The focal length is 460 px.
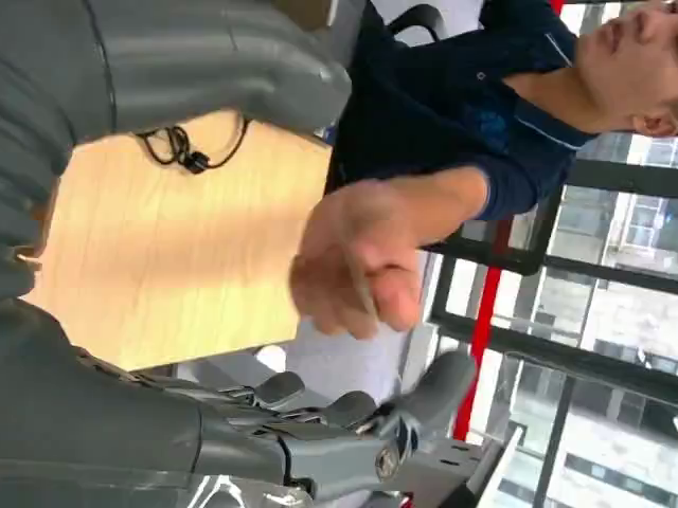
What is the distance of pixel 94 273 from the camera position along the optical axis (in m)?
0.427

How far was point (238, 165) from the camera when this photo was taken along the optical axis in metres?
0.548

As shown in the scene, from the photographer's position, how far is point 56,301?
402 millimetres

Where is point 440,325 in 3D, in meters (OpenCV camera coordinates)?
(0.778, 0.550, 3.505)

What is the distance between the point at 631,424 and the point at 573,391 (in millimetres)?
428

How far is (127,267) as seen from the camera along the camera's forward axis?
45.5cm

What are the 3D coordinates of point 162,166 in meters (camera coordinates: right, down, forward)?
(-0.176, -0.087, 0.462)

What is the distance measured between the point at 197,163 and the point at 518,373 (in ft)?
11.702

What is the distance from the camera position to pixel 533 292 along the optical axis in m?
3.425

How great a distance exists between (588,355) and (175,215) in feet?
10.248

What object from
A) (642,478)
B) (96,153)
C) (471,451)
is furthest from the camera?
(642,478)

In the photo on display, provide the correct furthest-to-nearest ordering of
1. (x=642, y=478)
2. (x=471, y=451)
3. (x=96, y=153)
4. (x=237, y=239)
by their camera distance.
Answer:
(x=642, y=478)
(x=471, y=451)
(x=237, y=239)
(x=96, y=153)

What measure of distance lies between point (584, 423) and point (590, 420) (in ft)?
0.162

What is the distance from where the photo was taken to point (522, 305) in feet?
11.308

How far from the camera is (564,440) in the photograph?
10.747 ft

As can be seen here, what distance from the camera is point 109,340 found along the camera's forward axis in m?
0.452

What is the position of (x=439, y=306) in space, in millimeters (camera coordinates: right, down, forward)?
(781, 409, 3557)

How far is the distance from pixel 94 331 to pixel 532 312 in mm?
3453

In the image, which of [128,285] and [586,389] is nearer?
[128,285]

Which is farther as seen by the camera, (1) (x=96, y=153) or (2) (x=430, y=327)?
(2) (x=430, y=327)

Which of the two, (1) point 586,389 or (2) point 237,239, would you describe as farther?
(1) point 586,389

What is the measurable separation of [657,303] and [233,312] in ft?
10.627

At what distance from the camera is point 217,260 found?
554mm
